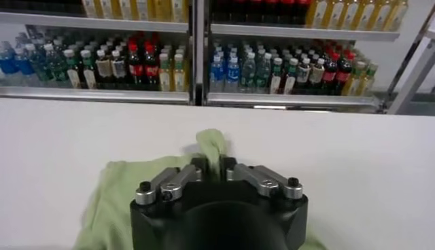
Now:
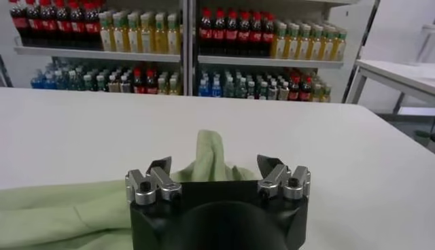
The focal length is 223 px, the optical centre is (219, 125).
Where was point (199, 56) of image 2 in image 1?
[212, 25]
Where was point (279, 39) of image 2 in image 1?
[319, 0]
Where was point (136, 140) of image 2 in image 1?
out of view
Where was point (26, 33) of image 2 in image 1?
out of view
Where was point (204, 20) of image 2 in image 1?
out of view
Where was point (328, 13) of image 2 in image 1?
out of view
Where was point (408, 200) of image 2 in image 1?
out of view
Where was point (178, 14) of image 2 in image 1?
out of view
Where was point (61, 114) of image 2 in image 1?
out of view
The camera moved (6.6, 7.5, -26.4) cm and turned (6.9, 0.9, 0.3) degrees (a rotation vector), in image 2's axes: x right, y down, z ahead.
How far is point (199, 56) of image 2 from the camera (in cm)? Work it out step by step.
Match in image 1: (212, 25)
Lens distortion: small
Without the rotation = (212, 25) rotated by (-6.9, -0.9, -0.3) degrees = (208, 56)
Shift in x = 208 - 199 = 9 px, too small to triangulate
Depth by eye: about 124.7 cm
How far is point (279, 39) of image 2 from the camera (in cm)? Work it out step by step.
Match in image 1: (319, 0)
Lens distortion: small
Without the rotation = (319, 0) rotated by (-6.9, -0.9, -0.3) degrees = (309, 33)
Shift in x = 309 - 279 = 30 px
Pixels from centre = 309 - 219 = 90 px
Depth = (focal length * move right - pixels from centre * move ahead) / shift = (223 * 6.6 - 90 * (-26.4)) / 30 = (1471.8 - (-2376)) / 30 = 3847.8 / 30 = 128.3 cm
